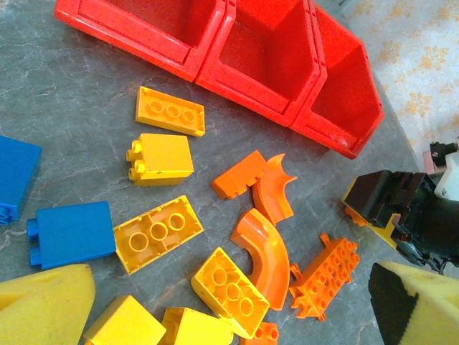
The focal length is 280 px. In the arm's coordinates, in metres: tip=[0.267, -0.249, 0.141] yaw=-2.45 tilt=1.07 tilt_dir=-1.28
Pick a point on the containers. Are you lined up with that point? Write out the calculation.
Containers: at (137, 32)
Where the gripper would land if it went straight down: (134, 296)
Error right in the picture: about -0.033 m
Error up in the picture: about 0.201 m
Picture right, in the arm's axes = (cos(yaw), sin(yaw)) = (cos(-2.45), sin(-2.45)) = (-0.770, -0.638)
Picture up, in the arm's axes = (-sin(yaw), cos(yaw)) = (0.638, -0.770)
Move = error right * picture right + error up * picture up = -0.033 * (-0.770, -0.638) + 0.201 * (0.638, -0.770) = (0.154, -0.134) m
Goal = tip + move = (0.267, -0.249) + (0.154, -0.134) = (0.421, -0.383) m
Distance to move = sqrt(0.154^2 + (-0.134)^2) = 0.204 m
Lined up (within 0.02 m)? 0.204 >= 0.02, so no
